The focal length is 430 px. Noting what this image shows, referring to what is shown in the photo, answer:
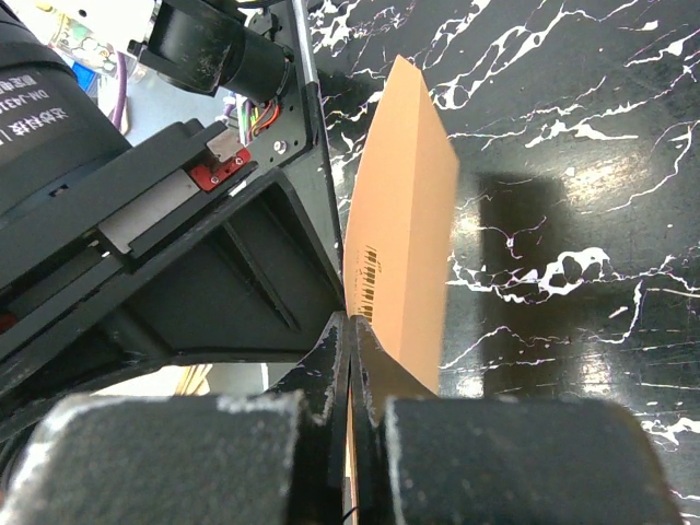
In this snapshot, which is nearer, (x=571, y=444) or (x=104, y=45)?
(x=571, y=444)

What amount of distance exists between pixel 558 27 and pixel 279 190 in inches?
10.01

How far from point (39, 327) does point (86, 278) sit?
1.5 centimetres

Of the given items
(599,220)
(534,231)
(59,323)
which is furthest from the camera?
(534,231)

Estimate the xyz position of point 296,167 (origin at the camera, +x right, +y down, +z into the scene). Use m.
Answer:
(-0.059, -0.102, 0.441)

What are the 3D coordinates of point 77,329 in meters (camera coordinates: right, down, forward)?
(-0.066, 0.015, 0.101)

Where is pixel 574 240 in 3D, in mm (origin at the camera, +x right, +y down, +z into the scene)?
(137, -17, 265)

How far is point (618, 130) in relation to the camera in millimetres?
254

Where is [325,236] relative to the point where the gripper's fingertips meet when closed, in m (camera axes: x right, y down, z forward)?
(-0.026, -0.048, 0.257)

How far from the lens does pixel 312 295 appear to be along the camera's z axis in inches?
6.03

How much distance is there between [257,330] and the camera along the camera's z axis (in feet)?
0.46

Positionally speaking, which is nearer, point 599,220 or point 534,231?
point 599,220

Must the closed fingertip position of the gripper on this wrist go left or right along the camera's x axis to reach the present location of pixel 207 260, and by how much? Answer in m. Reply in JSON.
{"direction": "left", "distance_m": 0.043}

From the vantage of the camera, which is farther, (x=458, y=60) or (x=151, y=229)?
(x=458, y=60)

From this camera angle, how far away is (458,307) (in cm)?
31.4

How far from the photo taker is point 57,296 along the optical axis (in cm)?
9.9

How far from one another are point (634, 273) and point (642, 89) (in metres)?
0.11

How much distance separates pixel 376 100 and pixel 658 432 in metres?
0.32

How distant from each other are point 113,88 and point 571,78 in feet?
2.73

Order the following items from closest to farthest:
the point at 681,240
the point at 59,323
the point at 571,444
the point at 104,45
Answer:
the point at 571,444, the point at 59,323, the point at 681,240, the point at 104,45

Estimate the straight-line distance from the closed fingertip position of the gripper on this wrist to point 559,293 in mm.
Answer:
178

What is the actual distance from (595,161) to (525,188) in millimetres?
44

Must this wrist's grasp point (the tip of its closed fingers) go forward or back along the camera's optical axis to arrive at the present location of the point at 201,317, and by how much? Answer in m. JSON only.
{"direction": "back", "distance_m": 0.021}

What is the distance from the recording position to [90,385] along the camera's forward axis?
106 millimetres

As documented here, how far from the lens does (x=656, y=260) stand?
236 millimetres

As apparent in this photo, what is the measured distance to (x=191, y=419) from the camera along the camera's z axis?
3.3 cm

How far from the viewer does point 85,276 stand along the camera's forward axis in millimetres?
103
